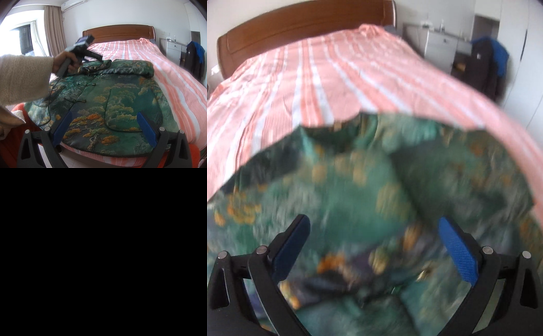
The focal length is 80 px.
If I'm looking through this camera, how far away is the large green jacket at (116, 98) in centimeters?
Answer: 20.7
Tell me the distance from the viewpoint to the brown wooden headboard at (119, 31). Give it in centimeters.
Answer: 156.0
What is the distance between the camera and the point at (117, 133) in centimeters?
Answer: 13.0
